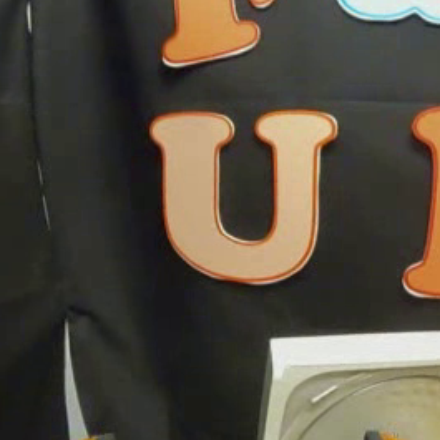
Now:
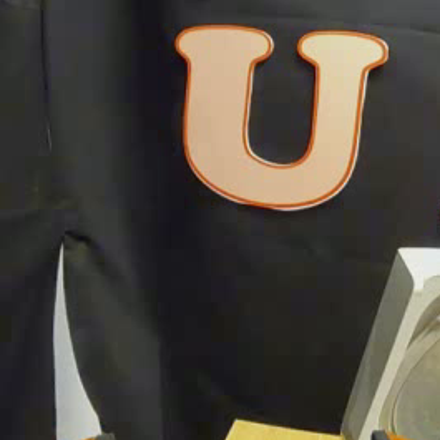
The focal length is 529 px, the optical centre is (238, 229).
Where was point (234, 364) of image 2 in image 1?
[230, 424]
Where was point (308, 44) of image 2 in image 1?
[264, 125]
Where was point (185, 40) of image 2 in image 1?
[157, 128]
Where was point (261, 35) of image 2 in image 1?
[222, 119]
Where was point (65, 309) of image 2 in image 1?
[73, 375]
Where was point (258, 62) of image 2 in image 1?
[222, 146]
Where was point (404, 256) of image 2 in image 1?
[274, 346]
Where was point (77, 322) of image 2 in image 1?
[84, 387]
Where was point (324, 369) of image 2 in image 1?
hidden
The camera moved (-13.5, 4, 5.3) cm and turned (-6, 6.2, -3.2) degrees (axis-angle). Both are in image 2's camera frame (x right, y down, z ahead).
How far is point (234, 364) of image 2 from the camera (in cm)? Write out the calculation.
In image 1: (230, 424)
Lens distortion: too large to triangulate
Depth ≈ 92.8 cm
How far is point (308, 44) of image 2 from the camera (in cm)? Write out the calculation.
In image 1: (264, 125)
Lens distortion: too large to triangulate
Depth ≈ 74.4 cm
